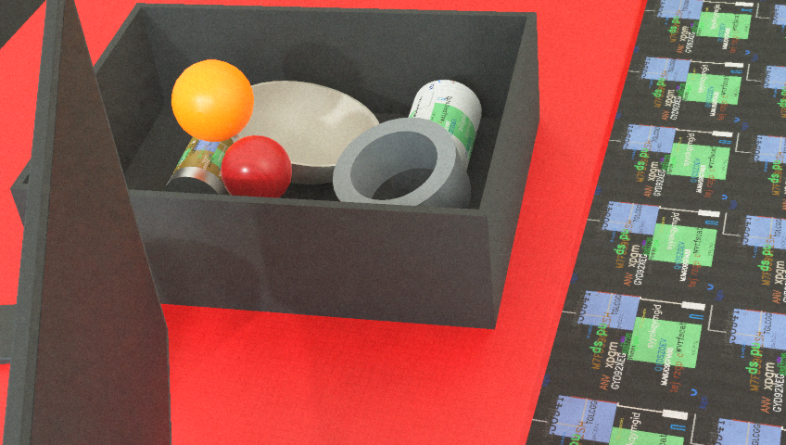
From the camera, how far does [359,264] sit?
1.066 meters

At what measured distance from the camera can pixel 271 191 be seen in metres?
1.130

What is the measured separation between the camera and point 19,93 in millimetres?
1433

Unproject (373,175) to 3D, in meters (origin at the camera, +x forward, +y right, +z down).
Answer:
(1.143, -0.016, -0.041)

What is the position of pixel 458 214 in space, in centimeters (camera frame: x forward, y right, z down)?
(101.0, 5.0, -0.6)

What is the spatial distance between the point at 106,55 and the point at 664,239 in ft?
4.014

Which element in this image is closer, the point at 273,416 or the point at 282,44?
the point at 273,416

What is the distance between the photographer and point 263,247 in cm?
107.5

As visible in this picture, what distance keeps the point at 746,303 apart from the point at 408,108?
96.0 centimetres

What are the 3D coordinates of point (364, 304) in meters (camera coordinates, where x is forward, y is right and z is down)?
(1.094, -0.023, 0.068)

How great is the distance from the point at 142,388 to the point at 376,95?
569 mm

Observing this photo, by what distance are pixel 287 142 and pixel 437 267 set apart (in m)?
0.288

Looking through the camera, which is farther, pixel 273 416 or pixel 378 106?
pixel 378 106

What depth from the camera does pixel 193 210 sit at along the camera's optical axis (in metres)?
1.066

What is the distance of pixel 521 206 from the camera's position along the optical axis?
3.938 feet

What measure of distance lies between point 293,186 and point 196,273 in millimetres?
175

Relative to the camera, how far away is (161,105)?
1.373 m

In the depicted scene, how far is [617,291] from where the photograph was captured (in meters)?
2.125

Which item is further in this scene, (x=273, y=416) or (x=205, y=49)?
(x=205, y=49)

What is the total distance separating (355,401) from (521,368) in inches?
5.27

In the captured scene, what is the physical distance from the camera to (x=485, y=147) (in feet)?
4.164
